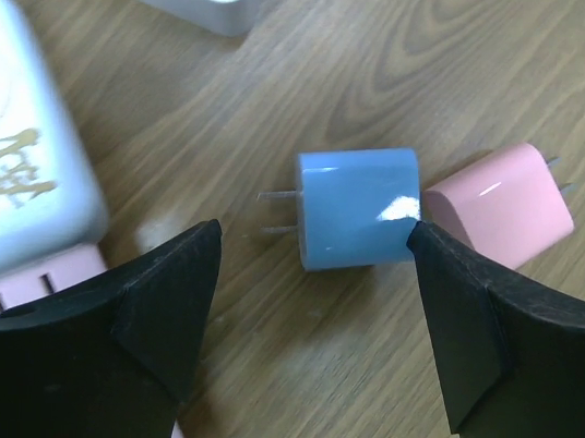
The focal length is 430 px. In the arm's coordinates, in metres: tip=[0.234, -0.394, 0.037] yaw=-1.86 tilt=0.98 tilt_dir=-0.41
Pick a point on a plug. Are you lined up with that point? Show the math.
Plug: pixel (501, 206)
Where the gripper would land if lowered vertically: (316, 229)
Error right in the picture ≈ 0.068 m
Error up in the picture ≈ 0.008 m
Picture right, in the arm's axes = (cos(yaw), sin(yaw)) = (cos(-1.86), sin(-1.86)) = (-0.285, -0.958)
Picture up, in the arm's axes = (-sin(yaw), cos(yaw)) = (0.958, -0.285)
Move = error right × picture right + error up × picture up = 0.068 × (-0.285, -0.958) + 0.008 × (0.958, -0.285) = (-0.012, -0.067) m
Goal = tip + move = (0.234, -0.394) + (-0.012, -0.067) = (0.222, -0.461) m
Distance to move = √((-0.012)² + (-0.067)²) = 0.068 m
Lined up (within 0.02 m)? 0.068 ≥ 0.02, so no
